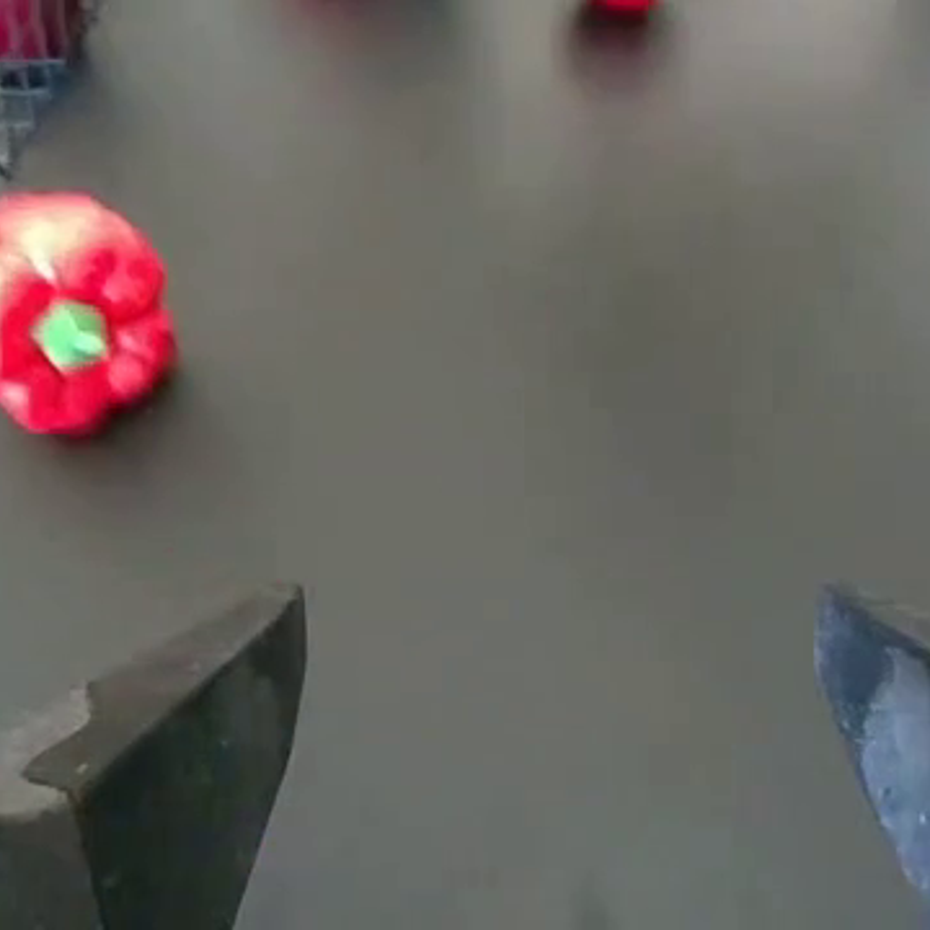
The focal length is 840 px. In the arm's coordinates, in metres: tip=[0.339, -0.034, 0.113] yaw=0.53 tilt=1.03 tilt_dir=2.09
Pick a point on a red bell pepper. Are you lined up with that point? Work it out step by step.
Red bell pepper: pixel (37, 285)
Where the gripper would land if it went straight down: (525, 862)
Offset right in the image ≈ -0.139 m
Offset up in the image ≈ 0.138 m
Image right, in the arm's axes = (cos(yaw), sin(yaw)) = (cos(0.53), sin(0.53)) = (0.863, 0.506)
Image up, in the arm's axes = (-sin(yaw), cos(yaw)) = (-0.506, 0.863)
Move = offset right * image right + offset up * image up = -0.139 * (0.863, 0.506) + 0.138 * (-0.506, 0.863) = (-0.190, 0.049) m
New position = tip + move = (0.339, -0.034) + (-0.190, 0.049) = (0.149, 0.015) m
Distance to move = sqrt((-0.190)^2 + 0.049^2) = 0.196 m
Lined up (within 0.02 m)? 0.196 >= 0.02, so no
